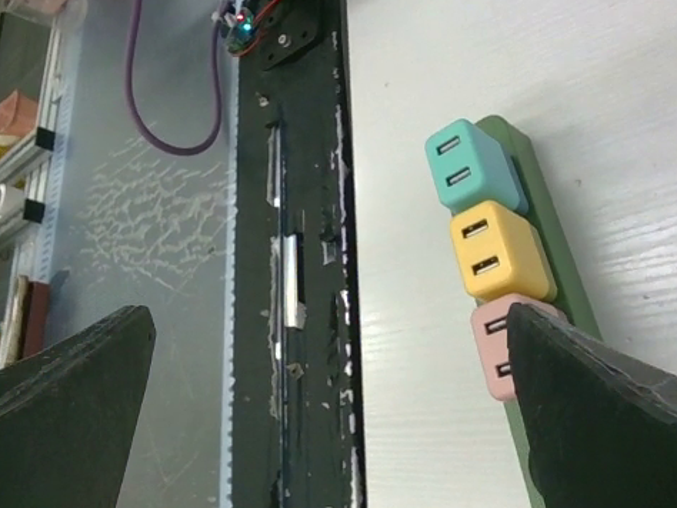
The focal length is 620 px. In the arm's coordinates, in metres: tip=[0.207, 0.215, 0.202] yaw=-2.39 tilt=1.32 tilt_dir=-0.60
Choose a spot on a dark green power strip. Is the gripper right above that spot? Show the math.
Dark green power strip: pixel (573, 304)
Spot straight below the gripper: (600, 390)
Offset right in the image: about 0.001 m
Offset up in the image: about 0.036 m
Image right, in the arm's axes = (cos(yaw), sin(yaw)) = (cos(-2.39), sin(-2.39)) = (-0.731, -0.683)
Image up, in the arm's axes = (-sin(yaw), cos(yaw)) = (0.683, -0.731)
Move = offset right * image right + offset up * image up = 0.001 * (-0.731, -0.683) + 0.036 * (0.683, -0.731) = (0.024, -0.027) m
Target = tip + move = (0.207, 0.215) + (0.024, -0.027) = (0.231, 0.188) m
Length of the move = sqrt(0.024^2 + (-0.027)^2) = 0.036 m
Lined up (within 0.02 m)? 0.036 >= 0.02, so no
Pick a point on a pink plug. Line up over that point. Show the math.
Pink plug: pixel (489, 318)
Spot straight below the gripper: (600, 390)
Offset right in the image: about -0.016 m
Offset up in the image: about 0.023 m
Image right, in the arm's axes = (cos(yaw), sin(yaw)) = (cos(-2.39), sin(-2.39)) = (-0.731, -0.683)
Image up, in the arm's axes = (-sin(yaw), cos(yaw)) = (0.683, -0.731)
Move = offset right * image right + offset up * image up = -0.016 * (-0.731, -0.683) + 0.023 * (0.683, -0.731) = (0.027, -0.006) m
Target = tip + move = (0.207, 0.215) + (0.027, -0.006) = (0.234, 0.209) m
Length of the move = sqrt(0.027^2 + (-0.006)^2) = 0.028 m
Lined up before the move (within 0.02 m)? 0.028 >= 0.02, so no
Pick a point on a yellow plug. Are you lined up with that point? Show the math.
Yellow plug: pixel (497, 243)
Spot straight below the gripper: (600, 390)
Offset right in the image: about -0.009 m
Offset up in the image: about 0.055 m
Image right, in the arm's axes = (cos(yaw), sin(yaw)) = (cos(-2.39), sin(-2.39)) = (-0.731, -0.683)
Image up, in the arm's axes = (-sin(yaw), cos(yaw)) = (0.683, -0.731)
Move = offset right * image right + offset up * image up = -0.009 * (-0.731, -0.683) + 0.055 * (0.683, -0.731) = (0.044, -0.034) m
Target = tip + move = (0.207, 0.215) + (0.044, -0.034) = (0.251, 0.181) m
Length of the move = sqrt(0.044^2 + (-0.034)^2) = 0.056 m
Lined up (within 0.02 m)? 0.056 >= 0.02, so no
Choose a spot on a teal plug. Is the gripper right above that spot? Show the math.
Teal plug: pixel (472, 169)
Spot straight below the gripper: (600, 390)
Offset right in the image: about -0.017 m
Offset up in the image: about 0.091 m
Image right, in the arm's axes = (cos(yaw), sin(yaw)) = (cos(-2.39), sin(-2.39)) = (-0.731, -0.683)
Image up, in the arm's axes = (-sin(yaw), cos(yaw)) = (0.683, -0.731)
Move = offset right * image right + offset up * image up = -0.017 * (-0.731, -0.683) + 0.091 * (0.683, -0.731) = (0.075, -0.055) m
Target = tip + move = (0.207, 0.215) + (0.075, -0.055) = (0.282, 0.160) m
Length of the move = sqrt(0.075^2 + (-0.055)^2) = 0.093 m
Lined up (within 0.02 m)? 0.093 >= 0.02, so no
